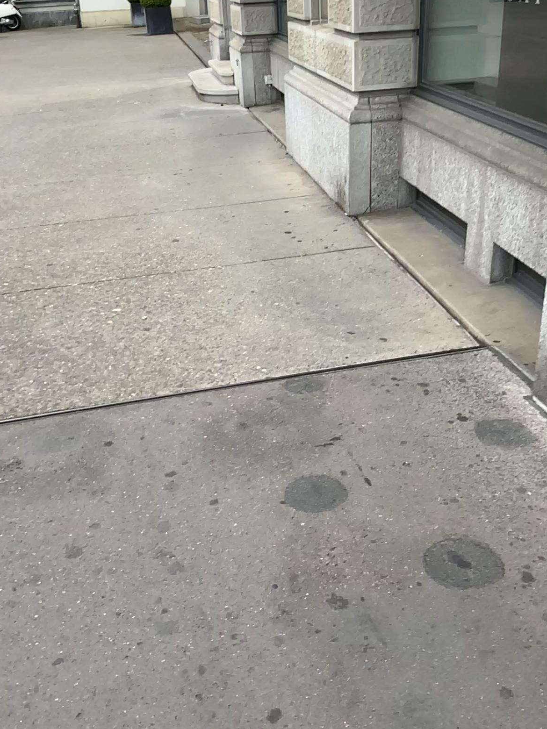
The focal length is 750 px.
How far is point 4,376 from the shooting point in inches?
121

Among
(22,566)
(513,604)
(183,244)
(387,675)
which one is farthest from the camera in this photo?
(183,244)

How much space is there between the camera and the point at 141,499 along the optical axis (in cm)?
225

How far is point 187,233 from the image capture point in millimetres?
4431

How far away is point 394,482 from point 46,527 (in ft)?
3.31

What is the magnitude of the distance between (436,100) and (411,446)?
2.54 meters

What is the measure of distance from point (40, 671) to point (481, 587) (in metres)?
1.03

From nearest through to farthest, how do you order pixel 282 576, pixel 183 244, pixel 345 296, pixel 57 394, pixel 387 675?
pixel 387 675 < pixel 282 576 < pixel 57 394 < pixel 345 296 < pixel 183 244

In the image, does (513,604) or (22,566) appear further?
(22,566)

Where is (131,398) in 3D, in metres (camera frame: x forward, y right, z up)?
(2.84, -0.53, -0.13)

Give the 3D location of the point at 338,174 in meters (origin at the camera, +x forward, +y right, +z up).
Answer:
(4.65, 0.41, 1.20)

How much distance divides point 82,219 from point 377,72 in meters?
2.03

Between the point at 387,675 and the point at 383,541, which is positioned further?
the point at 383,541

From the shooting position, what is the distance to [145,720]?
1.57 meters

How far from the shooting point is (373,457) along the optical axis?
235 centimetres

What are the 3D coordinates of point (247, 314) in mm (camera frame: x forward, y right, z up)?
(3416, -120, 231)

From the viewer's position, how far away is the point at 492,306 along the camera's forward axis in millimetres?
3281

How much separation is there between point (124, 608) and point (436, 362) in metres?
1.54

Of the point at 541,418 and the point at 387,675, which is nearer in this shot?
the point at 387,675

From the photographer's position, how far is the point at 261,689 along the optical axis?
162 cm

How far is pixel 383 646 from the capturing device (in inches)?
66.5

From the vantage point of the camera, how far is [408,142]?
4.57 meters

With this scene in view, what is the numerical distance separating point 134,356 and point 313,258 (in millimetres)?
1244
